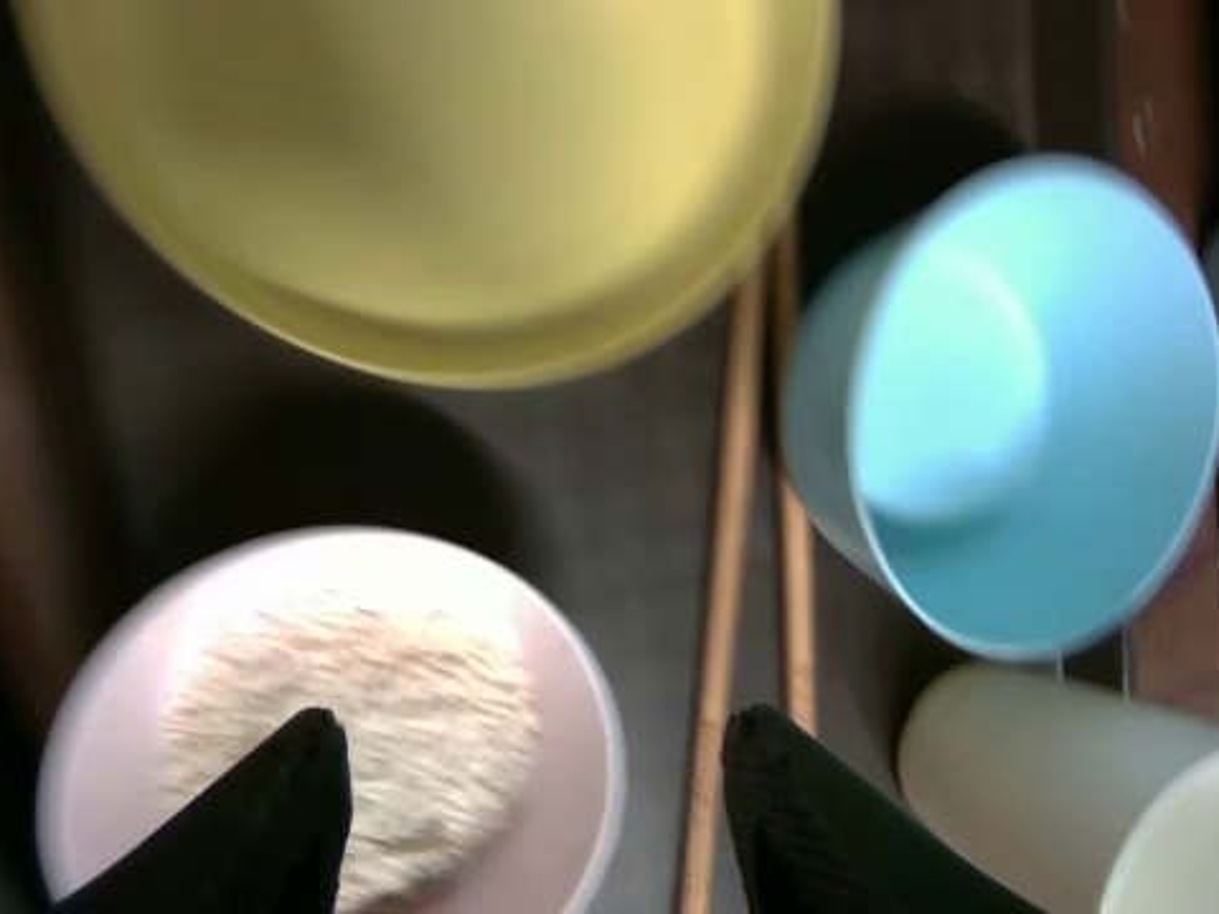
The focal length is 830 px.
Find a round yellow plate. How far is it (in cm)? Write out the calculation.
Location: (468, 186)
Edges: (107, 194), (793, 194)
Size in the image = 793 − 107 = 686 px
Real size ≈ 16.4 cm
Distance = focal length × real size / size in the image = 830 × 16.4 / 686 = 19.8 cm
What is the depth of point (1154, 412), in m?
0.224
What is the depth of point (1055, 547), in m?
0.236
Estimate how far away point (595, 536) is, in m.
0.233
